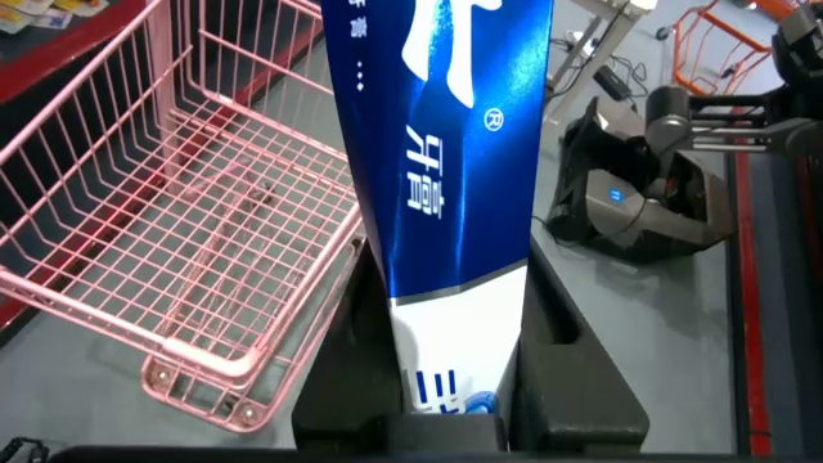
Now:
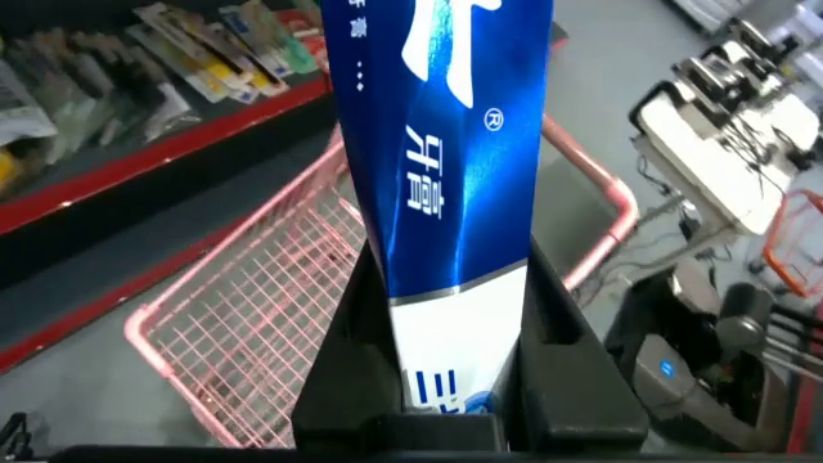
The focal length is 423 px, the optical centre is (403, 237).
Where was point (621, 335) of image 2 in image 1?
[567, 185]
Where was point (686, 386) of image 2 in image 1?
[637, 205]
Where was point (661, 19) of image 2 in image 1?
out of view
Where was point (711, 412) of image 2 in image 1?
[667, 221]
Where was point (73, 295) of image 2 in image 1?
out of view
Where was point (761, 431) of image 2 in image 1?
[713, 224]
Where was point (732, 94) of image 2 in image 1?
out of view
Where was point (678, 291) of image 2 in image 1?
[605, 125]
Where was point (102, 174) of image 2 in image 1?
out of view
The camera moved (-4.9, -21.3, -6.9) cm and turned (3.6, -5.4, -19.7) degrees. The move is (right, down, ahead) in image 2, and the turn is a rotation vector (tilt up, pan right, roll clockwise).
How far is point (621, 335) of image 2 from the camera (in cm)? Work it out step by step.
In image 1: (567, 185)
Lens distortion: small
With the camera's turn undone = (567, 185) rotated by (-3.6, 5.4, 19.7) degrees = (618, 277)
Parallax in y = 277 − 335 = -58 px
Pixels from centre = 277 − 237 = 40 px
Depth = (focal length × move down − pixels from centre × move ahead) / parallax = (423 × (-21.3) − 40 × (-6.9)) / (-58) = (-9009.9 − (-276)) / (-58) = -8733.9 / (-58) = 150.6 cm
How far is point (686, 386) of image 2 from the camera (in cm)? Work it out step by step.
In image 1: (637, 205)
Lens distortion: small
With the camera's turn undone = (637, 205) rotated by (-3.6, 5.4, 19.7) degrees = (684, 323)
Parallax in y = 323 − 386 = -63 px
Pixels from centre = 323 − 237 = 86 px
Depth = (focal length × move down − pixels from centre × move ahead) / parallax = (423 × (-21.3) − 86 × (-6.9)) / (-63) = (-9009.9 − (-593.4)) / (-63) = -8416.5 / (-63) = 133.6 cm
